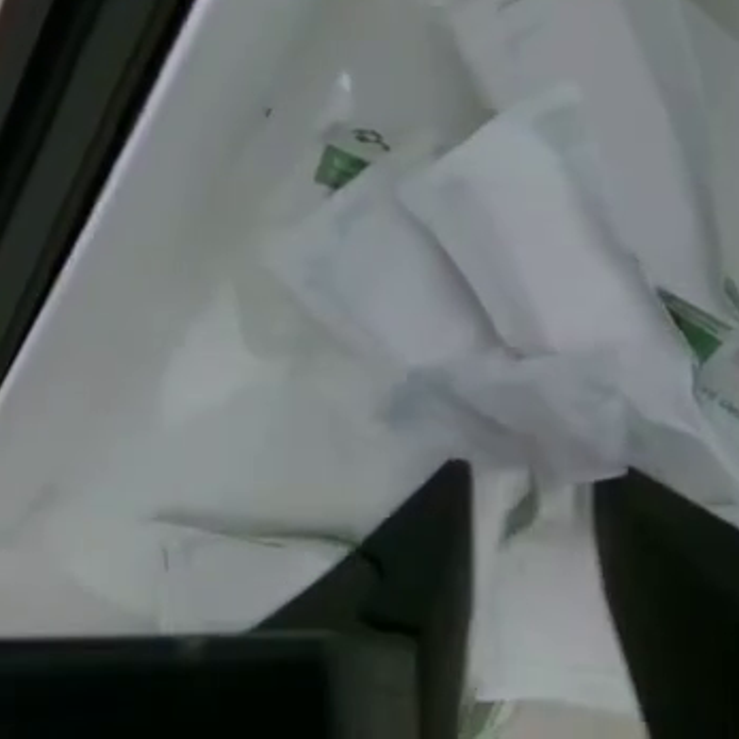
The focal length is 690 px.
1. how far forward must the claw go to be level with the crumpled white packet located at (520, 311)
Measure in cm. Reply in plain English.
The along-axis distance from the fingertips to the crumpled white packet located at (520, 311) works out to 1.2 cm.
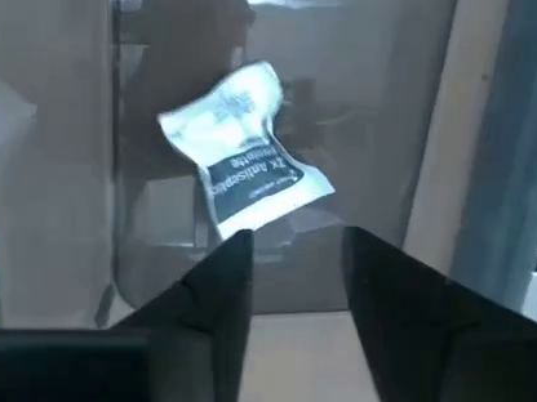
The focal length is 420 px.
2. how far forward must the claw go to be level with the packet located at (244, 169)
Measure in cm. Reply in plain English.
The along-axis distance from the fingertips to the packet located at (244, 169) works out to 3.4 cm.
